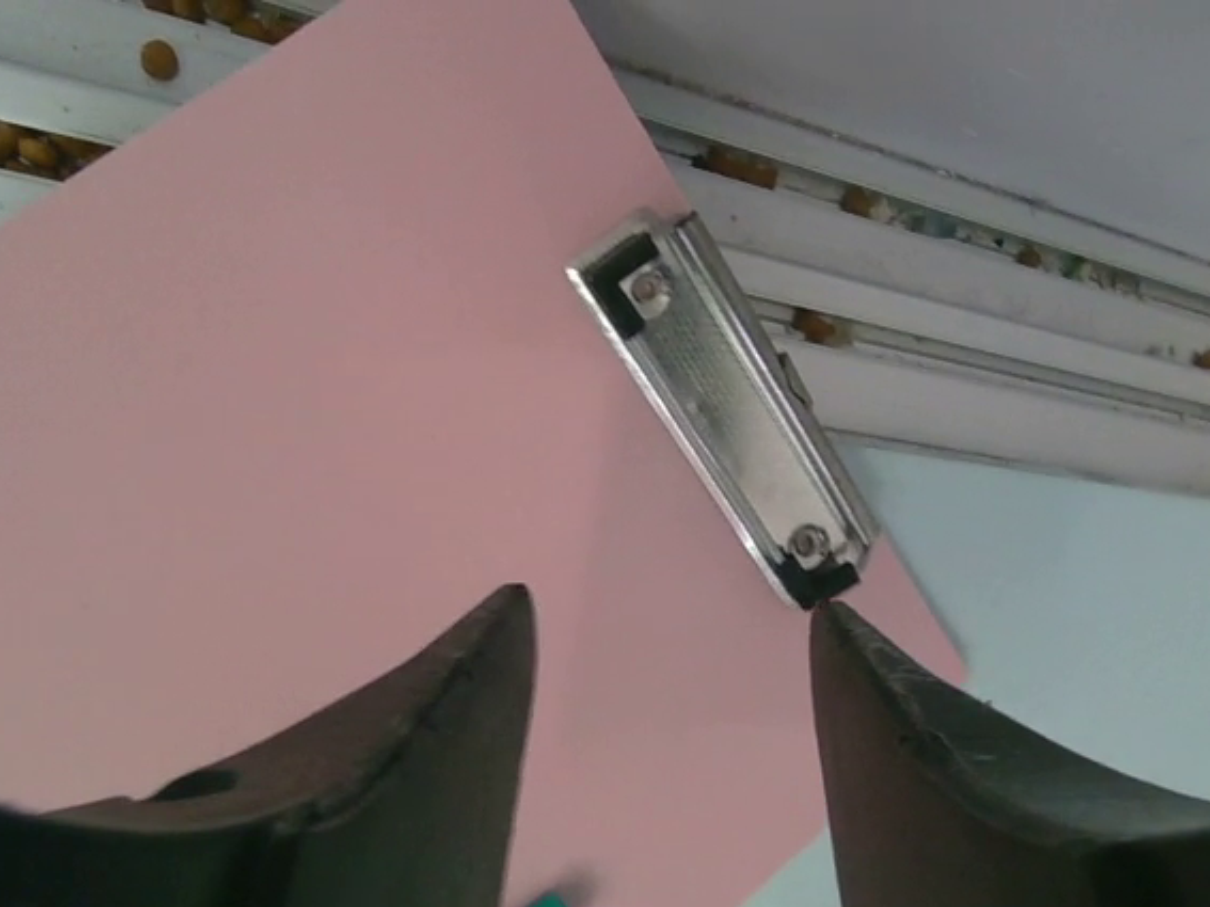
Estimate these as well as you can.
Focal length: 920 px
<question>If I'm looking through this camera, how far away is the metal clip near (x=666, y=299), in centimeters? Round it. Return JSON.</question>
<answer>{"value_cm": 19}</answer>
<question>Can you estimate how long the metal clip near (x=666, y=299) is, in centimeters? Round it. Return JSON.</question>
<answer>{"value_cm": 10}</answer>
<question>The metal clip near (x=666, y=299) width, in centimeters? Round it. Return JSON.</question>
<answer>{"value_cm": 3}</answer>
